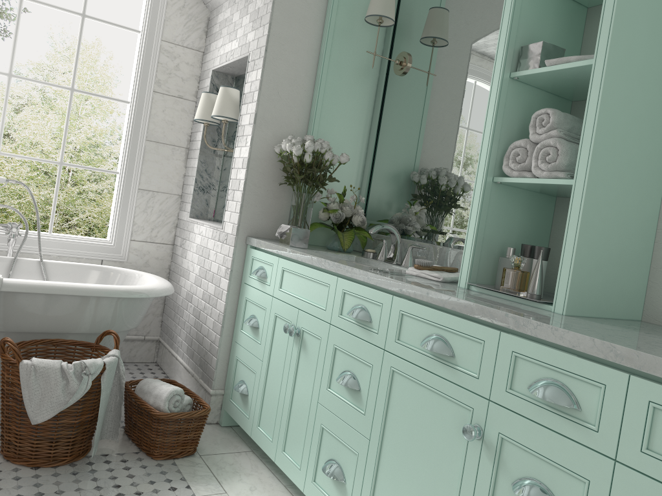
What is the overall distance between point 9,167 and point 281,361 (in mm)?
7085

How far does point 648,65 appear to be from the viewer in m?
1.97

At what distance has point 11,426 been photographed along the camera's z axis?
8.54 ft

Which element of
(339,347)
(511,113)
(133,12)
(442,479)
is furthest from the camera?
(133,12)

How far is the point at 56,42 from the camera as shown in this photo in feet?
27.6

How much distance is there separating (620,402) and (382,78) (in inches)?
106

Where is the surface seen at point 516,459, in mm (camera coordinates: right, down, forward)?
(525, 666, 1617)

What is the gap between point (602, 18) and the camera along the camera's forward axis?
1.88 metres

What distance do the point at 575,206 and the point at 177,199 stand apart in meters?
3.21

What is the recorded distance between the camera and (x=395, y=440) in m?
2.07

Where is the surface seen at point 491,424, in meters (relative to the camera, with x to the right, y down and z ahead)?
(0.48, 0.60, 1.70)

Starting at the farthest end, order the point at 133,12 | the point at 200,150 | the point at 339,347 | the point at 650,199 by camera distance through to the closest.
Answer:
1. the point at 133,12
2. the point at 200,150
3. the point at 339,347
4. the point at 650,199

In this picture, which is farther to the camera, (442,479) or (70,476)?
(70,476)

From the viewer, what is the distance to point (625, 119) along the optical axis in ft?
6.32

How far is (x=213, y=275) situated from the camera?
3.61m

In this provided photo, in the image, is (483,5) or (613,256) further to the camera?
(483,5)

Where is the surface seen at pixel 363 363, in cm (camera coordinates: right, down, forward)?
(13, 56, 229)

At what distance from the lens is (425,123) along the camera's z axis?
129 inches

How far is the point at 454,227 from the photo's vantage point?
297 cm

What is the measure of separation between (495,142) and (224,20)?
256cm

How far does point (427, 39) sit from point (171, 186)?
2.20 m

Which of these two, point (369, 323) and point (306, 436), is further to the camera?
point (306, 436)

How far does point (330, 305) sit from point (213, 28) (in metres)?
2.66
